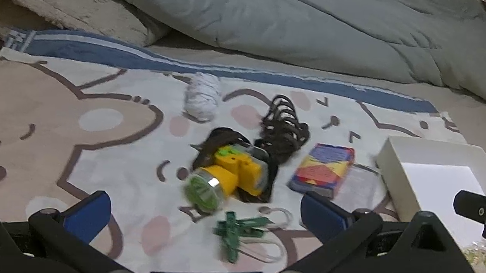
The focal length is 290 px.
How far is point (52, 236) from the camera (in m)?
0.07
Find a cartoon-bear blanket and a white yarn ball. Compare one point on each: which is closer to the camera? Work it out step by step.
Cartoon-bear blanket: at (13, 138), depth ≈ 33.1 cm
White yarn ball: at (203, 96), depth ≈ 42.3 cm
Compare the depths: 33.1 < 42.3
Closer: cartoon-bear blanket
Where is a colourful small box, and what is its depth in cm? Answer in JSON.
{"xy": [323, 167], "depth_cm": 34.8}
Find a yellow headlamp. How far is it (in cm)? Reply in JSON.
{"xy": [230, 177], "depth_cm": 31.2}
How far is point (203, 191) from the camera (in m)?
0.31
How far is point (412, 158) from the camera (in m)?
0.39
